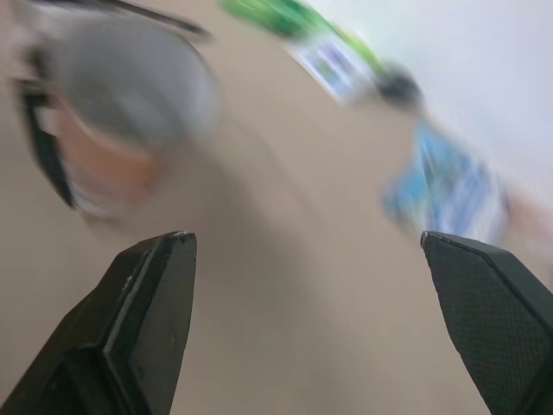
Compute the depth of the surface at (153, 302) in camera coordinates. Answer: around 6.5 centimetres
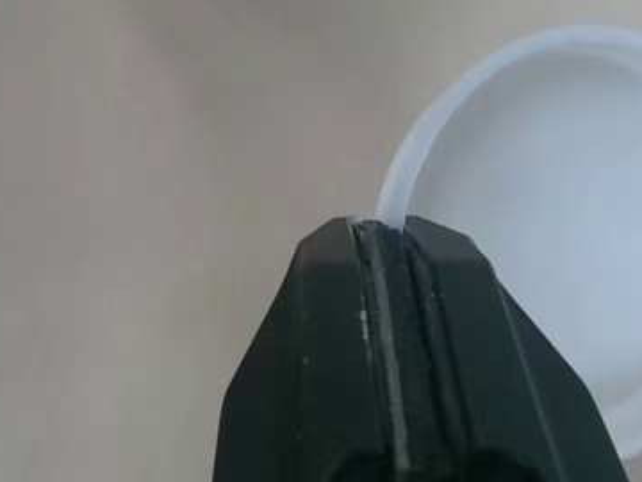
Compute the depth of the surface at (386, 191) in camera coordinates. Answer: around 11.4 centimetres
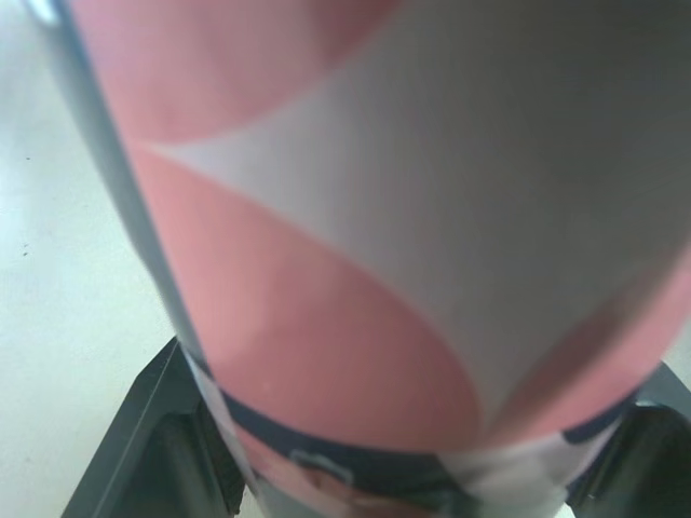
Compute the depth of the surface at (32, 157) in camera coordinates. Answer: around 15.5 centimetres
